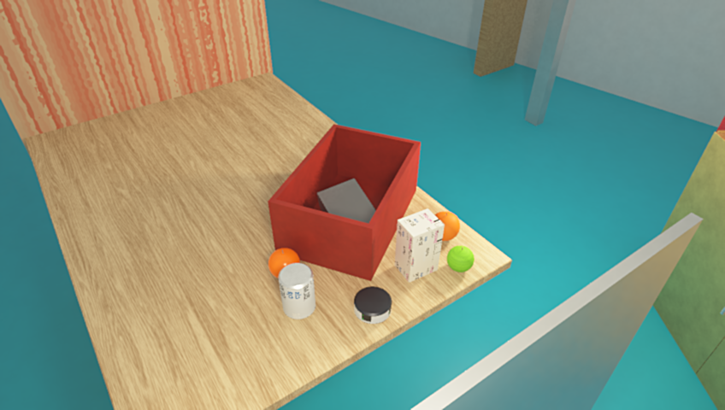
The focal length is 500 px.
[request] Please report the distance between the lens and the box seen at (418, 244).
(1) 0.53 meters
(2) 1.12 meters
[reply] (2) 1.12 meters
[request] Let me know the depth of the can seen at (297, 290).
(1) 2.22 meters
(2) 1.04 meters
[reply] (2) 1.04 meters
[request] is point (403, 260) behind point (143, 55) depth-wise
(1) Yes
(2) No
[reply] (2) No
